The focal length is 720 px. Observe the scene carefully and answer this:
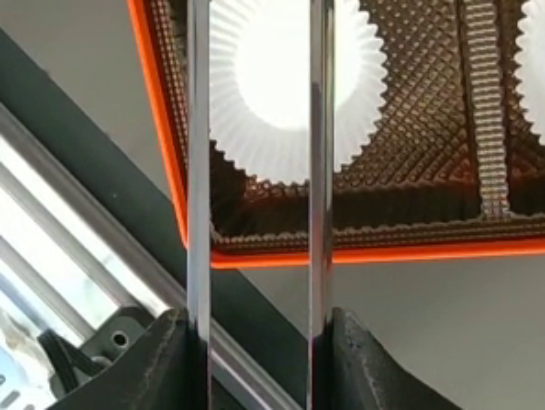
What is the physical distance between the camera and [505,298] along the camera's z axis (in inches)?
11.58

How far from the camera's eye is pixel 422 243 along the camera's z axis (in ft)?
0.785

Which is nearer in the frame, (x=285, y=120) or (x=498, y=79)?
(x=498, y=79)

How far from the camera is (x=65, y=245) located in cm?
33.8

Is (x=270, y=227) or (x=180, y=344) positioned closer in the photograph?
(x=180, y=344)

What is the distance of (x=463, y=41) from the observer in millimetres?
251

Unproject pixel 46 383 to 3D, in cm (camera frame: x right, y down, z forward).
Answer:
(-11.6, 9.2, 36.2)

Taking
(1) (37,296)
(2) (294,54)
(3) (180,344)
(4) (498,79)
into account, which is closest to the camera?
(3) (180,344)

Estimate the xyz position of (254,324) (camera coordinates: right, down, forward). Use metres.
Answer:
(-0.009, 0.057, 0.339)

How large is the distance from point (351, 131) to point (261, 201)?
0.171ft

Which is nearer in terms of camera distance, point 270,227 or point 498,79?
point 498,79

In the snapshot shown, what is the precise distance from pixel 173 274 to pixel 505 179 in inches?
6.74

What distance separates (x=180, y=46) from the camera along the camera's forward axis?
0.818ft

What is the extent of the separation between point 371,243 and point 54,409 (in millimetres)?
166

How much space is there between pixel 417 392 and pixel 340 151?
0.165 metres

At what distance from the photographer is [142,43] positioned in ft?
0.783

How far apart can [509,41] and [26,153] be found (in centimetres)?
21.8

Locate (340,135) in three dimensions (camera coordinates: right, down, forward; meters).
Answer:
(0.024, -0.024, 0.256)

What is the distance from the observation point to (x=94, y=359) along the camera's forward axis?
34.6cm

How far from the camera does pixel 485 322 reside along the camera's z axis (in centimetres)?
30.0

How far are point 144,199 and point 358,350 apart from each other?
23.2cm

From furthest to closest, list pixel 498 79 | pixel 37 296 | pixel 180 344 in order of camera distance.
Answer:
pixel 37 296, pixel 498 79, pixel 180 344

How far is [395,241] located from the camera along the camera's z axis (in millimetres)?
243
